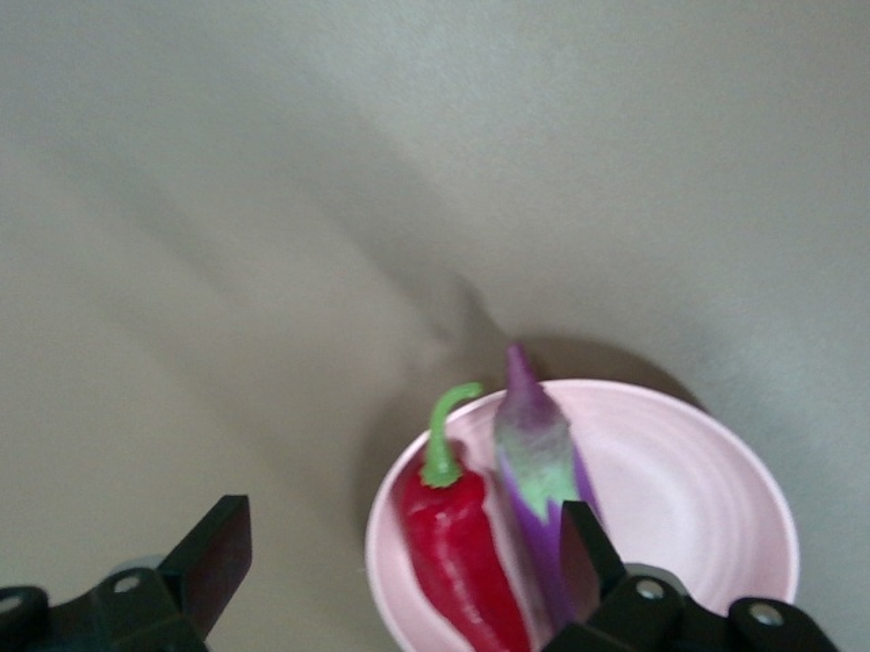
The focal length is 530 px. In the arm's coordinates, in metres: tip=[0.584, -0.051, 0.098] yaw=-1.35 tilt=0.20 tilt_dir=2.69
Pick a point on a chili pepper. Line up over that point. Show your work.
Chili pepper: at (449, 533)
Going straight down, the gripper lands at: (437, 426)
Gap right in the picture ~ 0.006 m
Gap up in the picture ~ -0.046 m
Picture right, in the arm's axes = (cos(yaw), sin(yaw)) = (cos(-1.35), sin(-1.35)) = (0.219, -0.976)
Picture up, in the arm's axes = (-sin(yaw), cos(yaw)) = (0.976, 0.219)
Move = gap right * picture right + gap up * picture up = 0.006 * (0.219, -0.976) + (-0.046) * (0.976, 0.219) = (-0.044, -0.016) m
Target = tip + move = (0.584, -0.051) + (-0.044, -0.016) = (0.540, -0.067) m
Length of the move = sqrt((-0.044)**2 + (-0.016)**2) = 0.047 m
Already lined up (within 0.02 m)? 0.047 >= 0.02, so no
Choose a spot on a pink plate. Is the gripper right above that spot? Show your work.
Pink plate: at (693, 505)
Going straight down, the gripper lands at: (437, 426)
Gap right in the picture ~ 0.122 m
Gap up in the picture ~ -0.047 m
Picture right, in the arm's axes = (cos(yaw), sin(yaw)) = (cos(-1.35), sin(-1.35)) = (0.219, -0.976)
Picture up, in the arm's axes = (-sin(yaw), cos(yaw)) = (0.976, 0.219)
Move = gap right * picture right + gap up * picture up = 0.122 * (0.219, -0.976) + (-0.047) * (0.976, 0.219) = (-0.019, -0.129) m
Target = tip + move = (0.584, -0.051) + (-0.019, -0.129) = (0.565, -0.180) m
Length of the move = sqrt((-0.019)**2 + (-0.129)**2) = 0.130 m
Lined up (within 0.02 m)? 0.130 >= 0.02, so no
